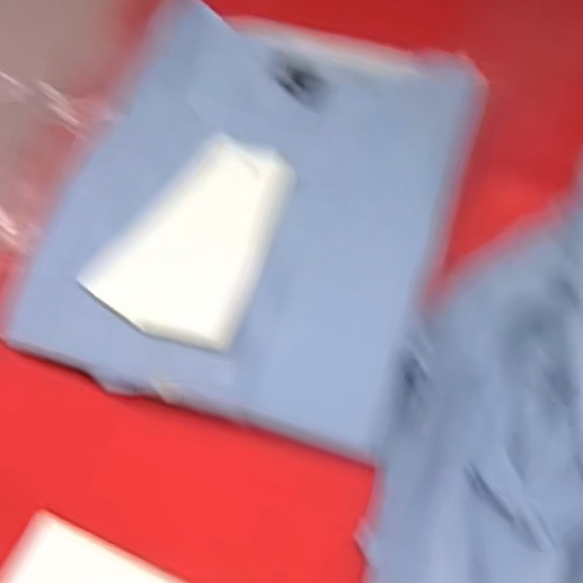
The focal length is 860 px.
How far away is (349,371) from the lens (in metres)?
0.442

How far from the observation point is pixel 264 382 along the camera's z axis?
1.449ft

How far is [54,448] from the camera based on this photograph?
0.451 m

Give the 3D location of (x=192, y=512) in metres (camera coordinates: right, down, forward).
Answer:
(-0.052, 0.114, 0.450)

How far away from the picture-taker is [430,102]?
1.701 ft

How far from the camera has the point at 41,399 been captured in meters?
0.456

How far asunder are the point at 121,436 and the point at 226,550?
0.263ft

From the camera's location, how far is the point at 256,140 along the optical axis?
19.54 inches

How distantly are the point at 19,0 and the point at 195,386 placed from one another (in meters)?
0.344

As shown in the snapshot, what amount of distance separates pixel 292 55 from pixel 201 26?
0.193 ft

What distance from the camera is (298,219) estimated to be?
477 millimetres

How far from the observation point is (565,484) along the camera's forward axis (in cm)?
41.3

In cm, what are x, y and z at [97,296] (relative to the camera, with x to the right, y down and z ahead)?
(-10.2, 0.2, 45.4)

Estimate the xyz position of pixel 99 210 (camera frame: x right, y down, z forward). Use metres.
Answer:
(-0.105, -0.044, 0.468)

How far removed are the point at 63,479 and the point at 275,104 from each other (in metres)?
0.243

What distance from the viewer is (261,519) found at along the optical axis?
1.468 ft
